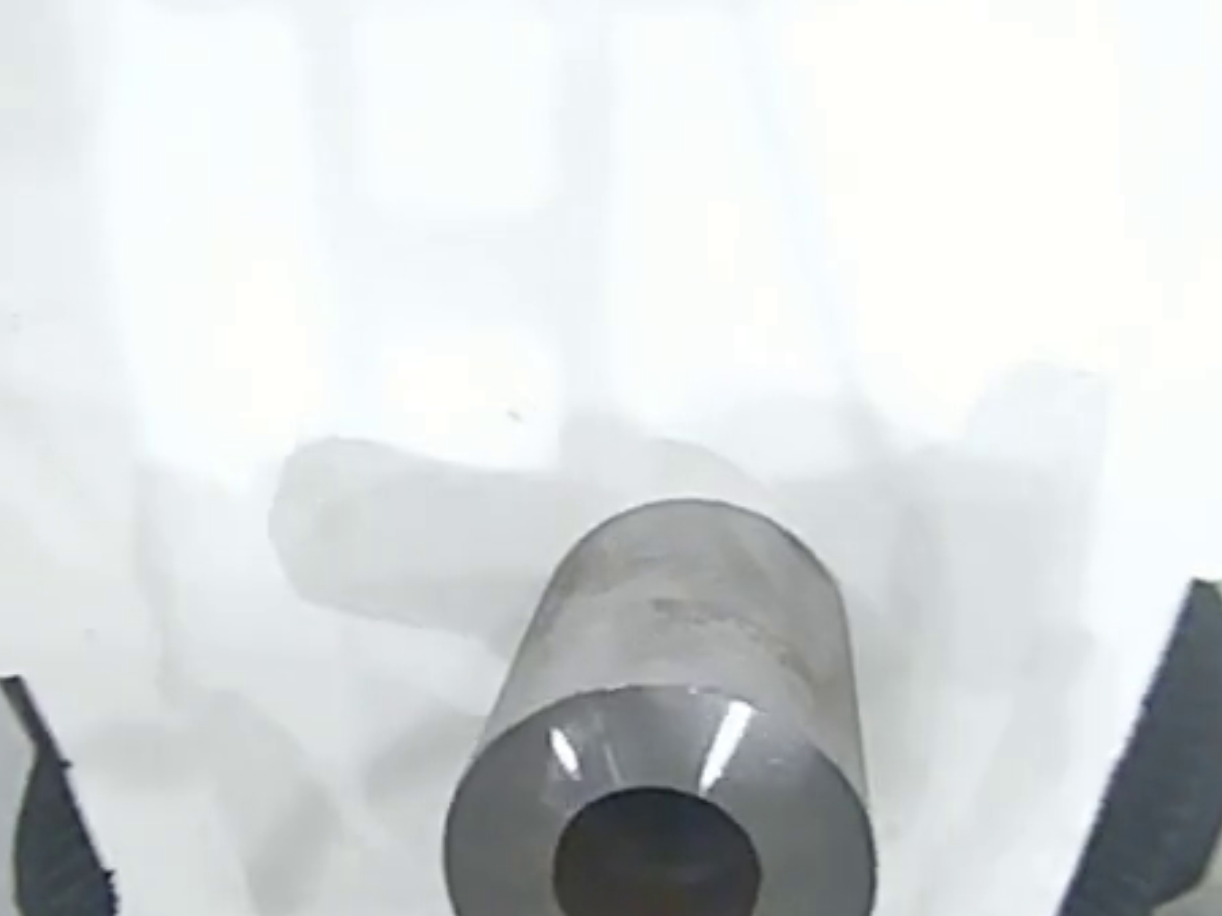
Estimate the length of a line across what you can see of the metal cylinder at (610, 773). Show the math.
Real size: about 3.3 cm
Endpoints: (464, 773), (862, 773)
Size in the image = 862 - 464 = 398 px
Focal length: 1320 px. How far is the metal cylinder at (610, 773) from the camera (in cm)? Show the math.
Depth = focal length * real size / size in the image = 1320 * 3.3 / 398 = 10.9 cm
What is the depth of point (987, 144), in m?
0.131
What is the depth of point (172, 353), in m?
0.151
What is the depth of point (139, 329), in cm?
15.0
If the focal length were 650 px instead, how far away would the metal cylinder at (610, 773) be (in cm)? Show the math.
Depth = focal length * real size / size in the image = 650 * 3.3 / 398 = 5.4 cm
